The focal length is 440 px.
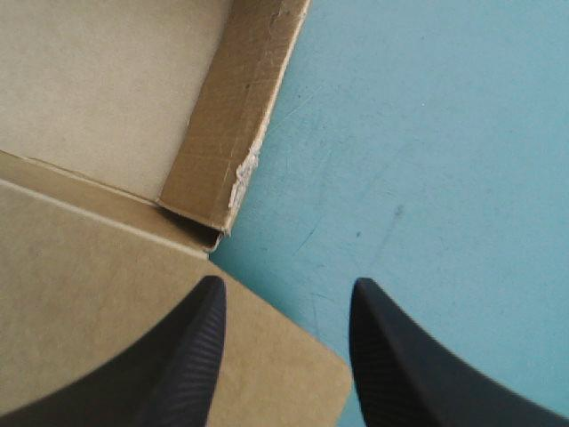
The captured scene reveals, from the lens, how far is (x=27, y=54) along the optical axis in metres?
0.307

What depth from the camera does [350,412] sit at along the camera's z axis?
317 millimetres

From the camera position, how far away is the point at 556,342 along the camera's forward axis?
34.7 centimetres

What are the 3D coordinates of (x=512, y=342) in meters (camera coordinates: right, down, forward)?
(0.177, 0.115, 0.342)

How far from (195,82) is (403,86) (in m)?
0.163

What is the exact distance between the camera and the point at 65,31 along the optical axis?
31.4 centimetres

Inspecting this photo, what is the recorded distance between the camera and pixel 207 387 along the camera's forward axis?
10.1 cm

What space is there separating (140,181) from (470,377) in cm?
27.3

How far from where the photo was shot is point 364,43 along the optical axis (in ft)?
1.156

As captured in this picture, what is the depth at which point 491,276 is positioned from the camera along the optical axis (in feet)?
1.133

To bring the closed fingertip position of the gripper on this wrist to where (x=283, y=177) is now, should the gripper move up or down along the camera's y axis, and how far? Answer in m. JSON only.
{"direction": "up", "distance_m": 0.044}

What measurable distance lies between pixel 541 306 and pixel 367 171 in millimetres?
175

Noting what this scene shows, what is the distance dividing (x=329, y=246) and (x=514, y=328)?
6.26 inches

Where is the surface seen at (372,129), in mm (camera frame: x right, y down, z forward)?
(70, -50, 344)

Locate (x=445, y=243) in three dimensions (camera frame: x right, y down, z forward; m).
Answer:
(0.126, 0.039, 0.343)

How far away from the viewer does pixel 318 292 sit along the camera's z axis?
0.322 meters

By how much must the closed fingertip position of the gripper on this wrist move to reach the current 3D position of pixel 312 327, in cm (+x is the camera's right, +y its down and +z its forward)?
(2.0, 6.5, 19.6)

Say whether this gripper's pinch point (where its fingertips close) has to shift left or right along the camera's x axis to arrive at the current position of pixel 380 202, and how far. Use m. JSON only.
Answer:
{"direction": "right", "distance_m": 0.074}

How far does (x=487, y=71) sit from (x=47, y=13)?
1.118 feet

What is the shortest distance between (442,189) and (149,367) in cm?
31.2

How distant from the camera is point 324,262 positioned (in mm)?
325

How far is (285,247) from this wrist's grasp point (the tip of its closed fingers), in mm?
200
